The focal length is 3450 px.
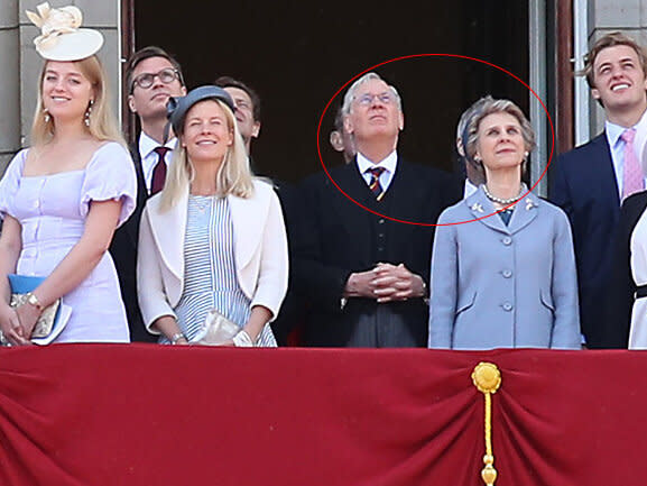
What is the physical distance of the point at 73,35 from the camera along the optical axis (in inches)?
469

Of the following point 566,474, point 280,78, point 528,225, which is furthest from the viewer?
point 280,78

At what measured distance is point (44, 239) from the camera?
1145 cm

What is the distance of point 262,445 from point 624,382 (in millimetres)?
1111

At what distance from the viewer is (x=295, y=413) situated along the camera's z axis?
10461 mm

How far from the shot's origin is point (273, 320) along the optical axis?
40.4 ft

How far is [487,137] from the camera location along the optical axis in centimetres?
1261

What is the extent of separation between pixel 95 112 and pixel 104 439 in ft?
5.95

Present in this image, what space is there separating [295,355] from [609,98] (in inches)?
113

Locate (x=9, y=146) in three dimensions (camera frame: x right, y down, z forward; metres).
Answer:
(-1.35, -0.41, 14.79)

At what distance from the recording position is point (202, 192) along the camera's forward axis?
12085 millimetres

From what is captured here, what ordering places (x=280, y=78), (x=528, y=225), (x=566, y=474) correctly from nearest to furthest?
(x=566, y=474) → (x=528, y=225) → (x=280, y=78)

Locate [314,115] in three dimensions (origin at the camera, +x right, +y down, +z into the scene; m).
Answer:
(-0.07, -0.93, 25.05)

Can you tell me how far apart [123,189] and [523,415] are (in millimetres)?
1742

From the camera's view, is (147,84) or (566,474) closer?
(566,474)

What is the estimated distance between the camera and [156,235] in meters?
11.9

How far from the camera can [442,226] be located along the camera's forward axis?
12329 mm

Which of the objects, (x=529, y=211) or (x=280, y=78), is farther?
(x=280, y=78)

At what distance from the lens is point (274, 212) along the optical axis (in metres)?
12.0

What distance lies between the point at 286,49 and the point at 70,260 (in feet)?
46.2

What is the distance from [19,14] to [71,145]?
3.24 meters

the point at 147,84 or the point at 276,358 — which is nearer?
the point at 276,358

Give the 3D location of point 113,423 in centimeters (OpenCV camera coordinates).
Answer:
(-63, 54, 1036)
